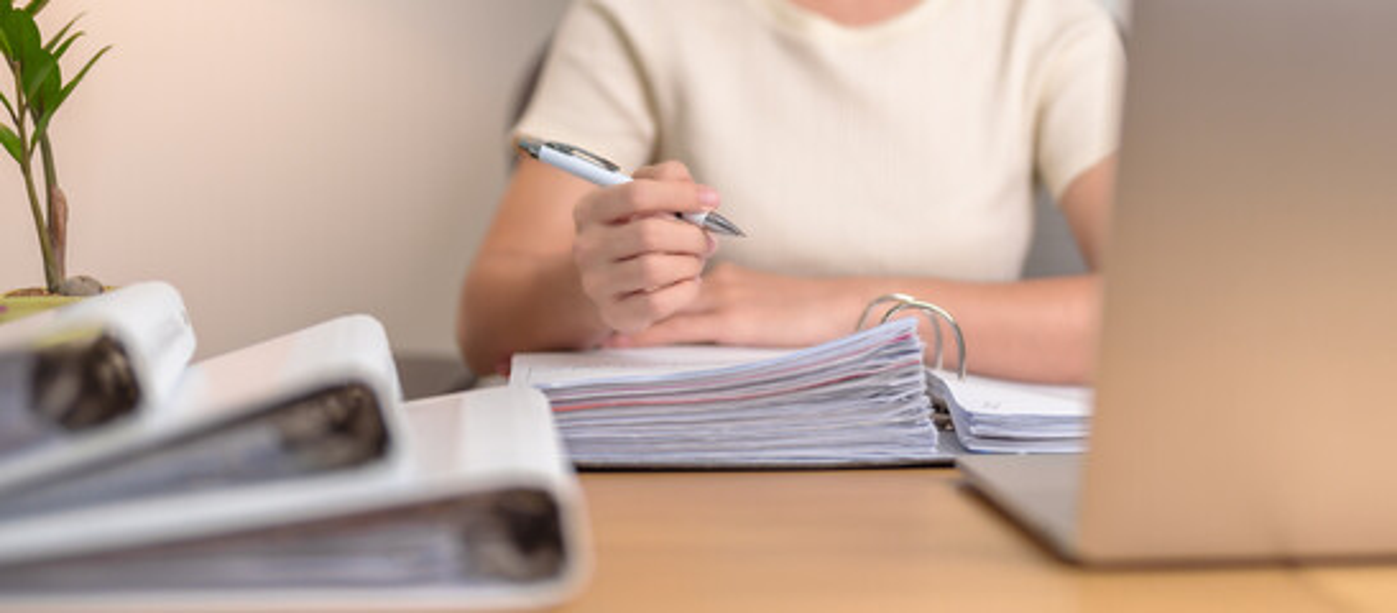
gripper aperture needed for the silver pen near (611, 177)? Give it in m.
0.011m
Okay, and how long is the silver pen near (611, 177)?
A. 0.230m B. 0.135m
B.
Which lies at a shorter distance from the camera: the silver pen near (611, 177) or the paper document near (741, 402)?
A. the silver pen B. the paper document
B.
